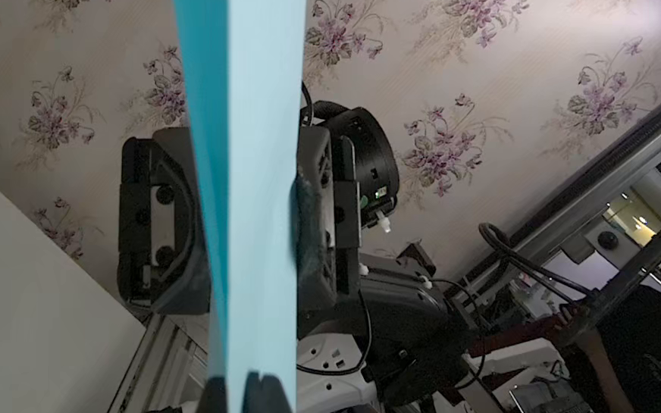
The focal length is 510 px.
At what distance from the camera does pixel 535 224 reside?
793 mm

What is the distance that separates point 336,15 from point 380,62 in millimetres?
89

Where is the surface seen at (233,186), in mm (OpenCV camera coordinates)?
(-16, -3, 80)

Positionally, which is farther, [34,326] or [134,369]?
[134,369]

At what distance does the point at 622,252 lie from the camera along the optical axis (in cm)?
76.1

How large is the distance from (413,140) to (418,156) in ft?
0.079

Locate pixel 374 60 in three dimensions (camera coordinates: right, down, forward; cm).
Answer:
(6.0, -19.8, 72.4)

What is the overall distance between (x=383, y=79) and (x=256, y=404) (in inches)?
26.76

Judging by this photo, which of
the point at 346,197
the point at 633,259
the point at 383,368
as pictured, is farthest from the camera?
the point at 633,259

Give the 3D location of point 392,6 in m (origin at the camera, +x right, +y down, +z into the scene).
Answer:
(0.083, -0.262, 0.697)

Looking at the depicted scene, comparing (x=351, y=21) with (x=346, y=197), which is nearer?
(x=346, y=197)

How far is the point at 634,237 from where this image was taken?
77.4 cm

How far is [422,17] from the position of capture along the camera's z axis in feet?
2.310

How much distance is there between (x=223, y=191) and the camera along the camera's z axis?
79 millimetres

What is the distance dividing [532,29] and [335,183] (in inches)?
23.28

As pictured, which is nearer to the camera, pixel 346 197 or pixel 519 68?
pixel 346 197

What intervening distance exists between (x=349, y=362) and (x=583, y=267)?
17.17 inches

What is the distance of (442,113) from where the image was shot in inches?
29.67

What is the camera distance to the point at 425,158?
778 millimetres

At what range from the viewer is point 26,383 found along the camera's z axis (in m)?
0.589

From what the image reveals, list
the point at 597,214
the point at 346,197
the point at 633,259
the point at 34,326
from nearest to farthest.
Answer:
the point at 346,197, the point at 34,326, the point at 633,259, the point at 597,214

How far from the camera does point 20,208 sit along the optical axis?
0.781 m

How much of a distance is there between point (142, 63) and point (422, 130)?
1.387 feet
